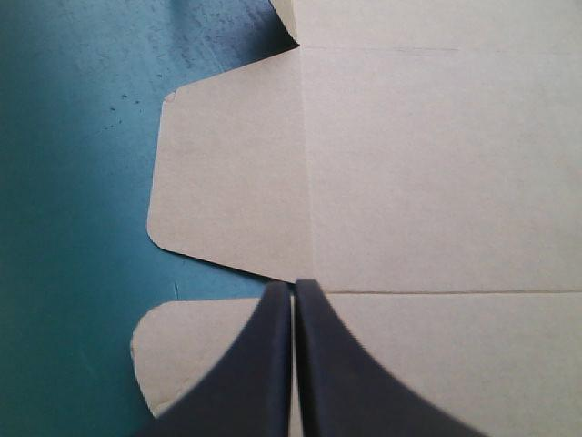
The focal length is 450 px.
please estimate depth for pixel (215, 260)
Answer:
Depth: 25.6 cm.
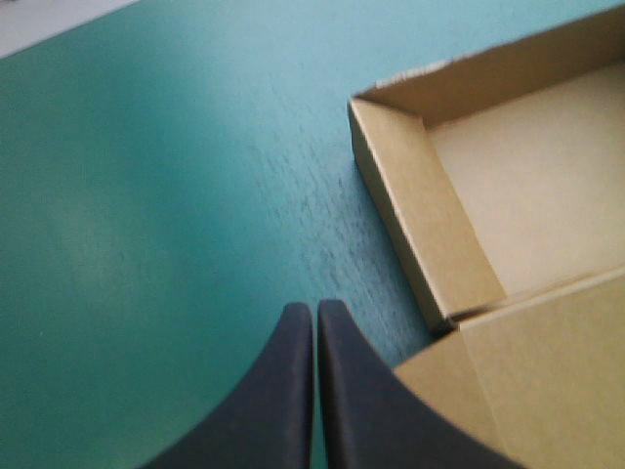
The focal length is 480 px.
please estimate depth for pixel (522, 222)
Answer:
Depth: 42.4 cm.
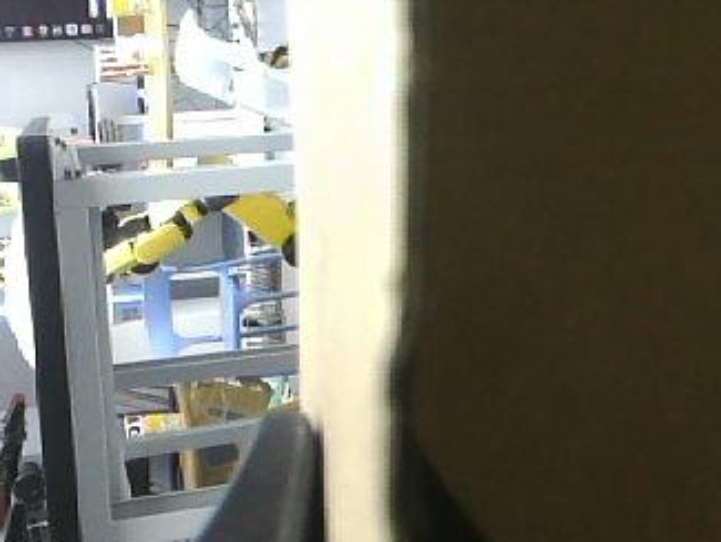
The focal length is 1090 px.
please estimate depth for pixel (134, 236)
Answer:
Depth: 448.6 cm.
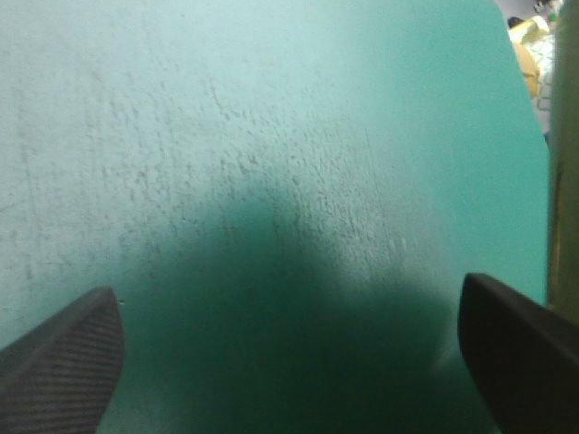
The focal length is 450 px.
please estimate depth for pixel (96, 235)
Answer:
Depth: 31.4 cm.
